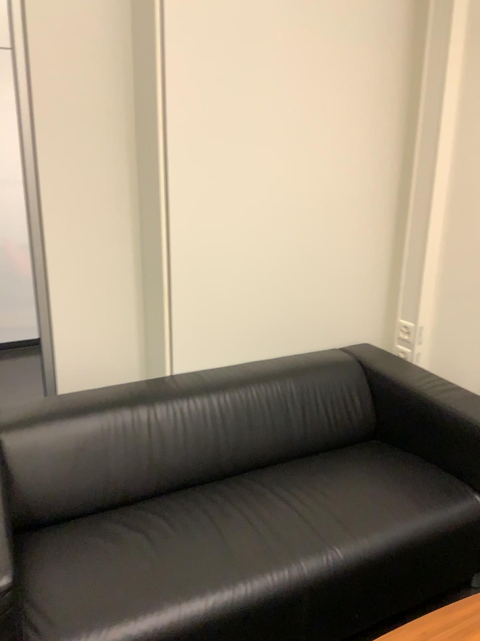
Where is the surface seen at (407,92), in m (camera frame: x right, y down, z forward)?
(0.68, -0.88, 2.14)

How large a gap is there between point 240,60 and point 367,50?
0.57 m

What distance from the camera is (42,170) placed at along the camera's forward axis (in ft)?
6.18

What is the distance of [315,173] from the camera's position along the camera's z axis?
7.00ft

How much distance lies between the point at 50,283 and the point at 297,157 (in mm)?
1060

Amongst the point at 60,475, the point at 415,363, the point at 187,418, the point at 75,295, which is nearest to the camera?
the point at 60,475

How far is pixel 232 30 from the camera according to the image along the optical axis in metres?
1.84

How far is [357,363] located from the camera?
226 cm

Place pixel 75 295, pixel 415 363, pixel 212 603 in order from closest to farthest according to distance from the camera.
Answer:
pixel 212 603 < pixel 75 295 < pixel 415 363

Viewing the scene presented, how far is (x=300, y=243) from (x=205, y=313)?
492mm

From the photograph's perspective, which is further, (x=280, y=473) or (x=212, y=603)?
(x=280, y=473)

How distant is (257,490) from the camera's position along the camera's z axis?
70.6 inches

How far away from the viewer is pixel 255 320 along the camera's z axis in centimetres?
219

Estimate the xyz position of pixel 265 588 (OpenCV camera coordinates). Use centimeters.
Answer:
(7, 70, 136)

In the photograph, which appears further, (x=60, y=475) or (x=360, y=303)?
(x=360, y=303)

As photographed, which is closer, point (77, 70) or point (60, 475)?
point (60, 475)

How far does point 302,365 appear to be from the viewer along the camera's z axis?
2168mm

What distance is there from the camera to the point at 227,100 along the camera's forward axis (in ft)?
6.21

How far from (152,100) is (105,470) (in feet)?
4.30

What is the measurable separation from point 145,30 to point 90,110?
0.35 meters

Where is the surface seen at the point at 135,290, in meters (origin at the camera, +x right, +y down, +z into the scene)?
(-0.42, -0.09, 2.17)

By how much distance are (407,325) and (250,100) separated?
3.73ft

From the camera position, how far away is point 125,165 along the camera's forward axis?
79.5 inches
